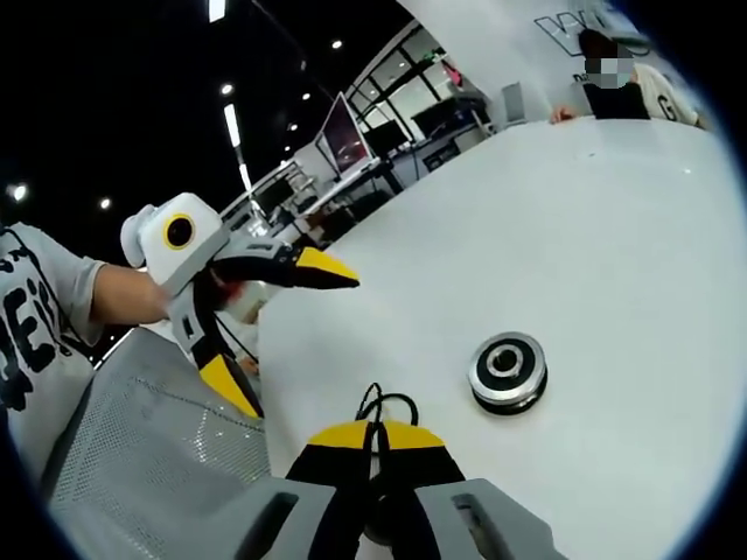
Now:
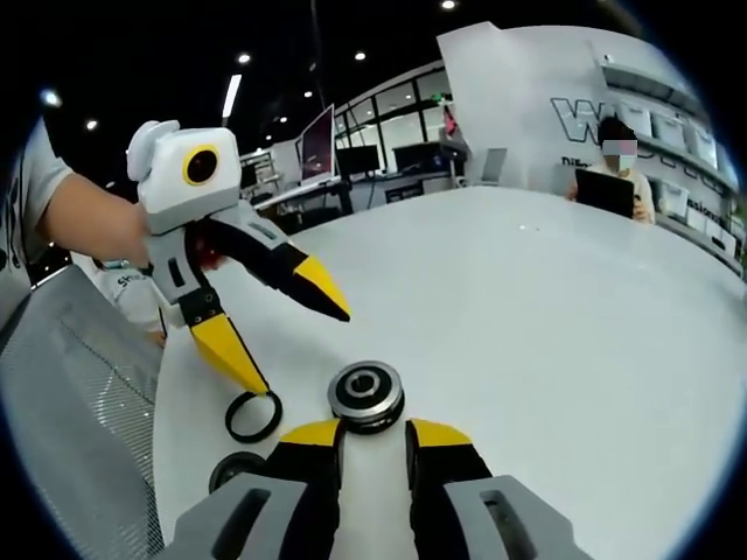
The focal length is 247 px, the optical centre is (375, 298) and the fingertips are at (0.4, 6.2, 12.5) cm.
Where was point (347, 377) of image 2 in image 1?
[487, 355]
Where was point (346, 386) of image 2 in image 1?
[487, 366]
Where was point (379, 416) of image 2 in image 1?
[530, 392]
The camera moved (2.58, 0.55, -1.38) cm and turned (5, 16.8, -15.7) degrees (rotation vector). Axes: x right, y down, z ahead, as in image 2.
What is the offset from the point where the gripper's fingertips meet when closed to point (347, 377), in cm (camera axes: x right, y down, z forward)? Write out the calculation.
Same point in image 1: (487, 355)
Lens distortion: too large to triangulate
Depth ≈ 13.8 cm
Right of the camera ≈ -1.6 cm
Down from the camera ≈ 4.6 cm
Offset = (right, down, depth) − fingertips = (-1.6, 4.6, 13.8) − (0.4, 6.2, 12.5) = (-2.0, -1.6, 1.3) cm
If I closed now, would that point be between the fingertips? maybe
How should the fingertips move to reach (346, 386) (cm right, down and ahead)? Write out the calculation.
Same point in image 1: (487, 366)
Lens distortion: too large to triangulate
Depth ≈ 13.2 cm
Right of the camera ≈ -1.6 cm
Down from the camera ≈ 5.0 cm
Offset = (right, down, depth) − fingertips = (-1.6, 5.0, 13.2) − (0.4, 6.2, 12.5) = (-2.0, -1.2, 0.7) cm
If I closed now, would that point be between the fingertips? maybe
